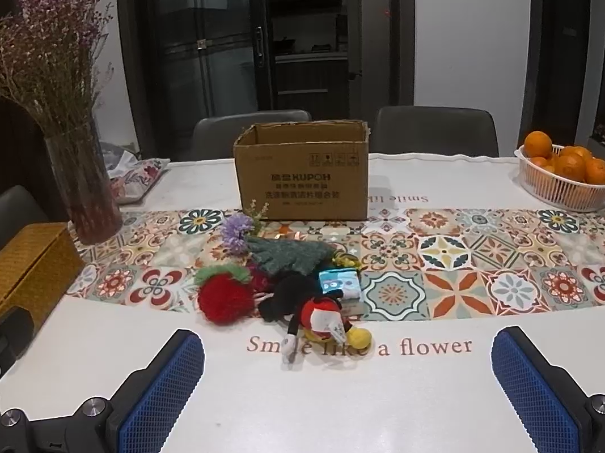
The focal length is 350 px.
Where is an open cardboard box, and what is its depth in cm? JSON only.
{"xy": [305, 171], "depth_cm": 58.7}
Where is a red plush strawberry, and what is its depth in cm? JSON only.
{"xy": [224, 297], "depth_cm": 41.9}
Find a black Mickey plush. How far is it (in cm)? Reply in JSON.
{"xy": [311, 302], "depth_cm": 38.3}
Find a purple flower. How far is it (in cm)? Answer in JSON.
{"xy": [237, 229], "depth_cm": 53.7}
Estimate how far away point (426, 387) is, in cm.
35.1
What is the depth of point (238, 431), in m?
0.31
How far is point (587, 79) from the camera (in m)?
2.29
